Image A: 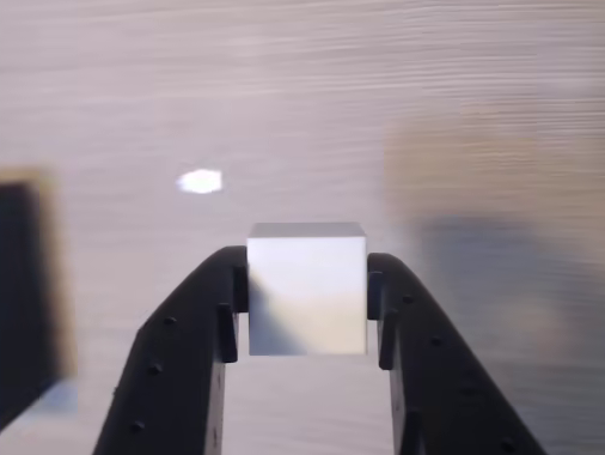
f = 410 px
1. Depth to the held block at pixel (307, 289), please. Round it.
5 inches
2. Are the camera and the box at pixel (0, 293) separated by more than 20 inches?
No
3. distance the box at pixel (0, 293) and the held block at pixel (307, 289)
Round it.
7 inches
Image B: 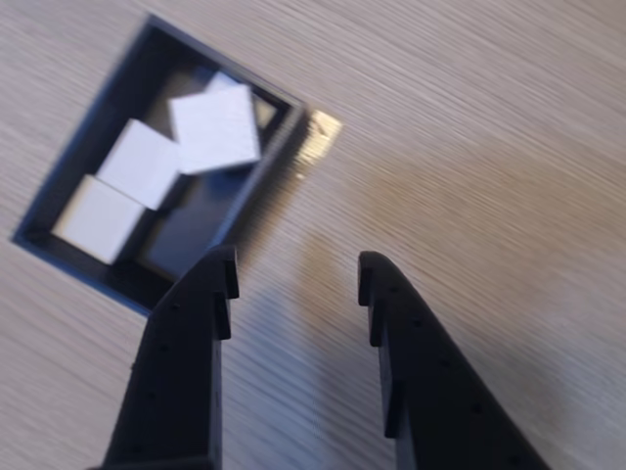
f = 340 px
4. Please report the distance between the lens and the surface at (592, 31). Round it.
8 inches
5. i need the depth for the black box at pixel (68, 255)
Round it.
7 inches
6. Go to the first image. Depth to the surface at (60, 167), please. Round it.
9 inches
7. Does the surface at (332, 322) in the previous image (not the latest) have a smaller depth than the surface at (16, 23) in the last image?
Yes
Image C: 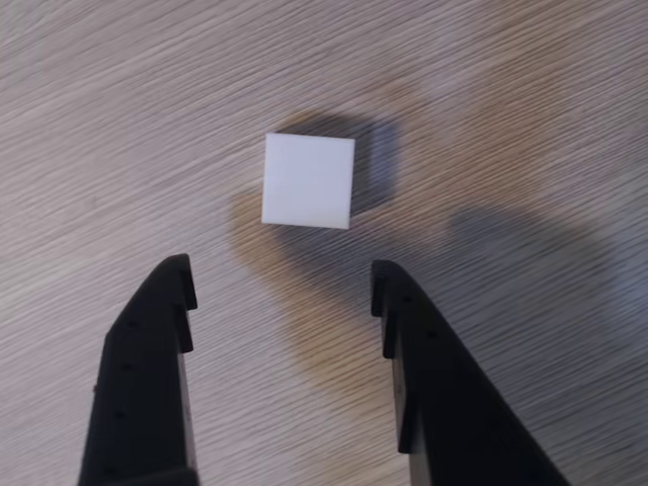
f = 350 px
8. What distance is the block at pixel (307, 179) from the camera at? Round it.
5 inches
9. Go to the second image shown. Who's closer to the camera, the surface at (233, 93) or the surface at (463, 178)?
The surface at (233, 93)
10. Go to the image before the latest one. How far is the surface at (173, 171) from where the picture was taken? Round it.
7 inches
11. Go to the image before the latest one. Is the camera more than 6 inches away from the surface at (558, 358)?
Yes
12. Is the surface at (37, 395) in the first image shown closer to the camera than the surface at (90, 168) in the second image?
No
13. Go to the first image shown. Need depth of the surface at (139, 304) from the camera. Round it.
9 inches
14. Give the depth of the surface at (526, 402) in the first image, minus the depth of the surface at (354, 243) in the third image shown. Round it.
2 inches
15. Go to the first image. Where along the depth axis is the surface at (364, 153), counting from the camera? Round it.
8 inches
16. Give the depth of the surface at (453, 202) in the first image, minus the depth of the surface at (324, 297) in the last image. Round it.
2 inches
